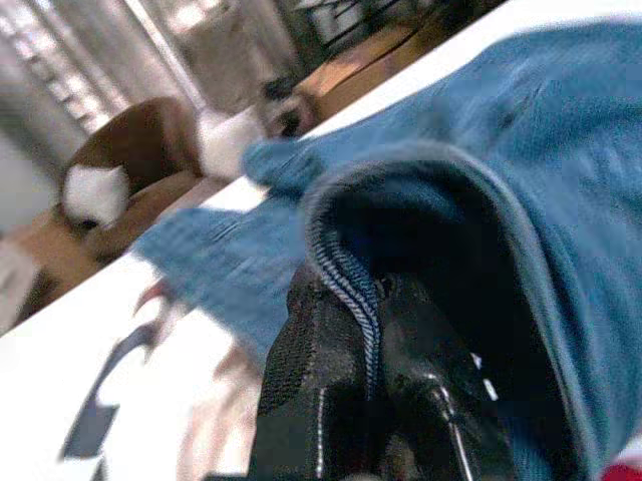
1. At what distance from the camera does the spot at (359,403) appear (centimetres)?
about 6.2cm
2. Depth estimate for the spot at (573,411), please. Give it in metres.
about 0.065m
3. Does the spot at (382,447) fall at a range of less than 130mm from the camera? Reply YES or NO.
YES
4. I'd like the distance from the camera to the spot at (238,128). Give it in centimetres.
about 108.2cm
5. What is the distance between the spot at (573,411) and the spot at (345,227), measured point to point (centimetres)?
about 4.7cm
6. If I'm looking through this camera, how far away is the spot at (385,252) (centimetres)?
about 7.8cm
